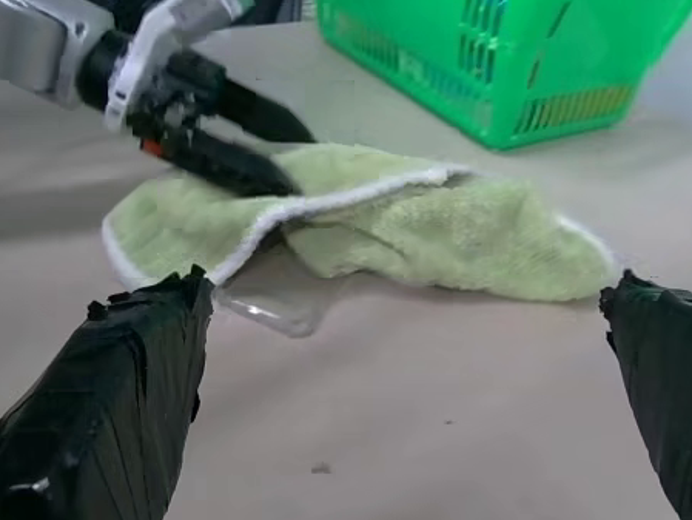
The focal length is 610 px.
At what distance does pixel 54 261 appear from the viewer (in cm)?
35.0

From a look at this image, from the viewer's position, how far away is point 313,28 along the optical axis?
2.394ft

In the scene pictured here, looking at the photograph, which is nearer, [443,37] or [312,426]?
[312,426]

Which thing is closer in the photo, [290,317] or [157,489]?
[157,489]

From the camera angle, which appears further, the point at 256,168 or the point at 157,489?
the point at 256,168

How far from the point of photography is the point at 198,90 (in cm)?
35.7

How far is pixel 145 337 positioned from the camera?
0.074m

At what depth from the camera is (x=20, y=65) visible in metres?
0.336

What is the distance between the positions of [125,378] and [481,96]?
0.474m

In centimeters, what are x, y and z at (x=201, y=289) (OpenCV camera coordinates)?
(-2.3, 0.5, 9.8)

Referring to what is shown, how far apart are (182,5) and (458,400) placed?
25.7cm

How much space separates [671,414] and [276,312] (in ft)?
0.876

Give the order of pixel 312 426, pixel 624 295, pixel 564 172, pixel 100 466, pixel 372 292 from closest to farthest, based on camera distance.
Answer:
pixel 100 466, pixel 624 295, pixel 312 426, pixel 372 292, pixel 564 172

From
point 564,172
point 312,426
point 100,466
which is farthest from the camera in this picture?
point 564,172

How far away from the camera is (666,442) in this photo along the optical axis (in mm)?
81

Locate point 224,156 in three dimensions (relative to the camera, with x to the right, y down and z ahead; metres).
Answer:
(-0.070, -0.060, 0.353)

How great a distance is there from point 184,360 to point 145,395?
15 millimetres

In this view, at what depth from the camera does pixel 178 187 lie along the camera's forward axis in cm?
37.7

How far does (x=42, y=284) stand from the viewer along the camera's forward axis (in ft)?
1.096

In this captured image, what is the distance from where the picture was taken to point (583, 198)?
471mm

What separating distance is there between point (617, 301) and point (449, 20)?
45.2 centimetres

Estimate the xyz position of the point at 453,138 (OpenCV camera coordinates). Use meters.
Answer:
(0.095, -0.106, 0.531)

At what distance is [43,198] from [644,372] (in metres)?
0.395
